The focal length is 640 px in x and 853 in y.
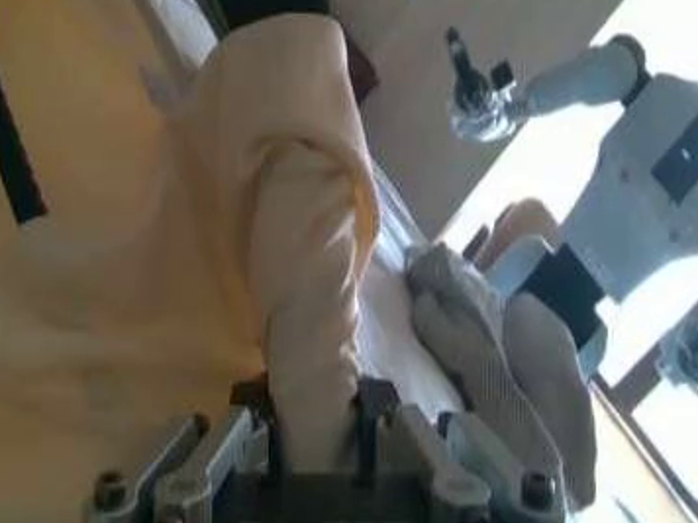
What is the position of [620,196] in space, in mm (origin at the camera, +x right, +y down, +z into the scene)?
(600, -113, 1511)

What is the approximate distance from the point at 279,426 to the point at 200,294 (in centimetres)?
5.0

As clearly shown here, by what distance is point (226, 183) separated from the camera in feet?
0.636

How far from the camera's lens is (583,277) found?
1559 millimetres

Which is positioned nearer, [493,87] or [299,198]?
[299,198]

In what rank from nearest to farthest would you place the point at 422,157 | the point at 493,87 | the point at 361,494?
the point at 361,494, the point at 493,87, the point at 422,157

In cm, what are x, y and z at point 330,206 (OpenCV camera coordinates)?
(-0.6, -1.3, 19.1)

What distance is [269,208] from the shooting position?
0.190 metres

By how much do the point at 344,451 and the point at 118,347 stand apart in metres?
0.081

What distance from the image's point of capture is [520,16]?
320.2 cm

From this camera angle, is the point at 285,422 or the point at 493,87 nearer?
the point at 285,422

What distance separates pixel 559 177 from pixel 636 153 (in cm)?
230.8

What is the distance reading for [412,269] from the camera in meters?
1.036

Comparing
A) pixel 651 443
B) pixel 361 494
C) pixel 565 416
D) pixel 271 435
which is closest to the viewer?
pixel 361 494

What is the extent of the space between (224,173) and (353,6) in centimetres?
337.3

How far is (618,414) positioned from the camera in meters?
4.047

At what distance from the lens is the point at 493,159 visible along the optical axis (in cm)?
314.8

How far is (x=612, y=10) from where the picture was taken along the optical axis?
308.4 cm

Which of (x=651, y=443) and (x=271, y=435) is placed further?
(x=651, y=443)

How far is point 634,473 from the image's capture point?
154.72 inches

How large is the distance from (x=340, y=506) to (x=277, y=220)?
0.243ft

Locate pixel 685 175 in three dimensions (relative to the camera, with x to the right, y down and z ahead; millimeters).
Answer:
(716, -144, 1465)

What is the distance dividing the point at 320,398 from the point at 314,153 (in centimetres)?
5.4
